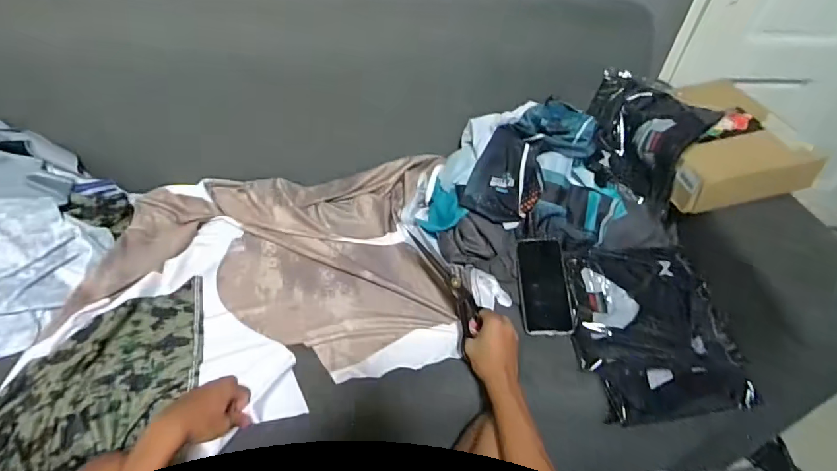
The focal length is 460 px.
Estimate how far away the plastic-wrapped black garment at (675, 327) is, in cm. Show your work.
Opposite edges: (566, 257), (759, 401)
Real size ≈ 38.5 cm
Apparent size = √((759 - 566)² + (401 - 257)²) = 241 px
Depth = focal length · real size / apparent size = 460 · 38.5 / 241 = 73.5 cm
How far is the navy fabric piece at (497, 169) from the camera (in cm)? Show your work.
Opposite edges: (514, 127), (471, 211)
Real size ≈ 16.9 cm
Apparent size = √((514 - 471)² + (211 - 127)²) = 94 px
Depth = focal length · real size / apparent size = 460 · 16.9 / 94 = 82.7 cm
